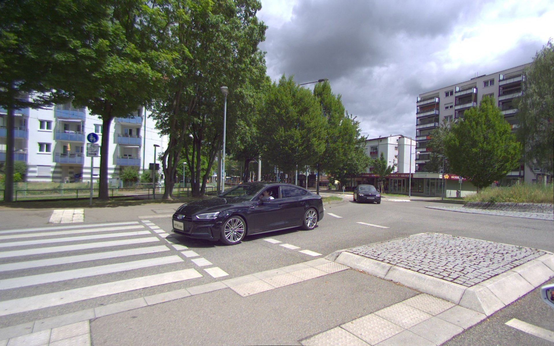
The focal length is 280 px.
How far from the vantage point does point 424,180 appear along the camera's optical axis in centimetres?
4618

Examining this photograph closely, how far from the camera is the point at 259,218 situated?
7.02 meters

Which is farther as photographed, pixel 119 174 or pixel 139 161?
pixel 139 161

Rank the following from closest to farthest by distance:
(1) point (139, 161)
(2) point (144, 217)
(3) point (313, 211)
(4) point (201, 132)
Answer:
(3) point (313, 211)
(2) point (144, 217)
(4) point (201, 132)
(1) point (139, 161)

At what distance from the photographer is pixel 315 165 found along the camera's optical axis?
74.4 ft

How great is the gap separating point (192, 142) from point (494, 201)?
62.3ft

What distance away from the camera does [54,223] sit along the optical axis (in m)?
8.31

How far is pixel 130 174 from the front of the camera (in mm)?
35146

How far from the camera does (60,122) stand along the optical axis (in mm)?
35789

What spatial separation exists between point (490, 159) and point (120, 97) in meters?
32.6

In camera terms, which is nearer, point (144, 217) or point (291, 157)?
point (144, 217)

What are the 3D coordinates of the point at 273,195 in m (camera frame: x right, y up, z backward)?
(-0.15, -0.55, -8.16)

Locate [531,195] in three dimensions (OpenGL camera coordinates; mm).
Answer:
(11185, -862, -12619)

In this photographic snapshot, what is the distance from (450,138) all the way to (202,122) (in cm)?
2552

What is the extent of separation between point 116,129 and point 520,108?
50.8m

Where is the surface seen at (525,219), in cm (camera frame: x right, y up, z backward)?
(823, -144, -949)

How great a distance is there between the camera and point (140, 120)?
3880 cm

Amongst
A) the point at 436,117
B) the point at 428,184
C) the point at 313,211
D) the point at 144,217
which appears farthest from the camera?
the point at 436,117

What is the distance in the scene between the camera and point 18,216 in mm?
8974

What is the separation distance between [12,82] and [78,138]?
1131 inches

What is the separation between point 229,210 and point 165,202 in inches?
321

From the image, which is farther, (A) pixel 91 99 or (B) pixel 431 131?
(B) pixel 431 131

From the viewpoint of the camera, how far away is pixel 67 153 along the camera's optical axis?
3492 centimetres
